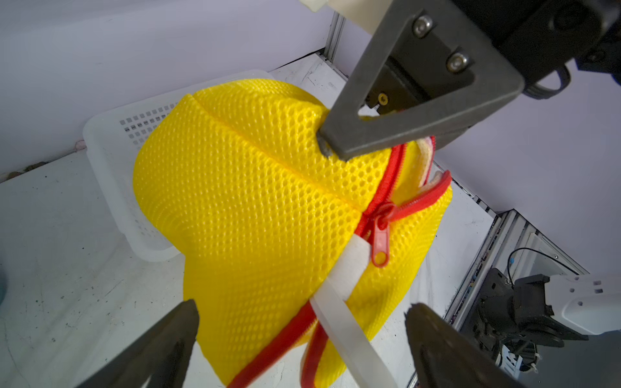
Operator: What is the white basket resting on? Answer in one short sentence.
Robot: The white basket is on the table.
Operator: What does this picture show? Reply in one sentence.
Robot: A robot gripper holds up a yellow mesh item with a red zipper above a white table, with a white basket behind it and another robot arm at the right.
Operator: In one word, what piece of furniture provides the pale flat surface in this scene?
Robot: Table
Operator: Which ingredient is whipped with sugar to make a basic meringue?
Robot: Egg whites
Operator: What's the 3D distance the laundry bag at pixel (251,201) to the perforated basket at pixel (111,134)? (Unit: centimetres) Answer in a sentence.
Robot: As the crow flies, the laundry bag at pixel (251,201) to the perforated basket at pixel (111,134) is 41.7 cm.
